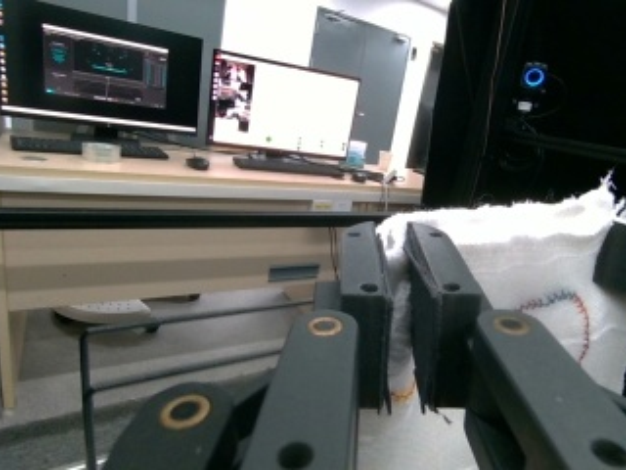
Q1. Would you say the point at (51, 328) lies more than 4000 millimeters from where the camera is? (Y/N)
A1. N

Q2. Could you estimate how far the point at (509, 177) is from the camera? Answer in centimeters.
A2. approx. 145.9 centimeters

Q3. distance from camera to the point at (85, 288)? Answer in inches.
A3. approx. 52.7 inches

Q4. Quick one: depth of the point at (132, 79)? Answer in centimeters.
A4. approx. 153.5 centimeters

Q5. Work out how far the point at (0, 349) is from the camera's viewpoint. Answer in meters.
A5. approx. 1.269 meters

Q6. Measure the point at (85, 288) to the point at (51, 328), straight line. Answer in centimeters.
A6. approx. 57.7 centimeters

